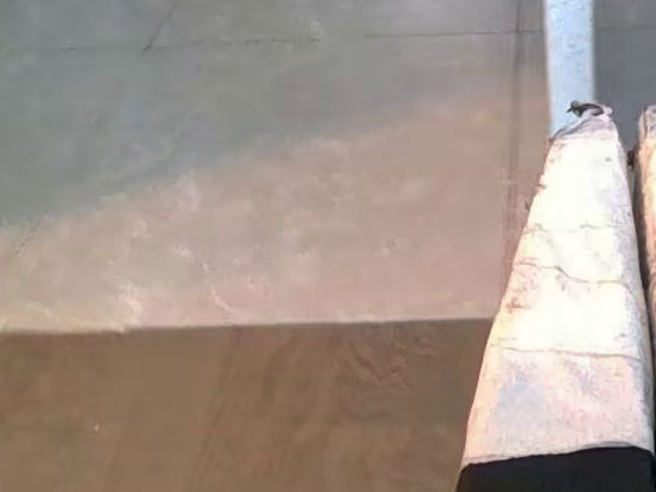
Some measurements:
(1) Give me the direct distance from the point at 390,423 to the point at 217,407.
1: 36.0cm 2: 18.2cm
Solution: 2
(2) Which is farther from the spot the photo was taken from, the point at 496,31 or the point at 112,240?
1: the point at 112,240 2: the point at 496,31
Solution: 2
(3) In this picture, how far from the camera is the point at 348,399?
1: 322.6cm 2: 95.5cm 3: 592.9cm 4: 175.5cm
Solution: 2
(4) Is the point at 52,197 nearer to the camera than the point at 390,423, or the other way round?
1: the point at 390,423 2: the point at 52,197
Solution: 1
(5) Please compute the straight-line distance between the point at 112,240 and the point at 496,31.
1: 144.4cm 2: 66.1cm
Solution: 2
(6) how far is the point at 348,399 from the point at 293,321 in real life
1: 22.4cm 2: 13.4cm 3: 8.0cm
Solution: 2
(7) Could you estimate how far the point at 293,321 is from the camera?
1: 32.5cm 2: 105.1cm 3: 71.1cm 4: 48.1cm
Solution: 2
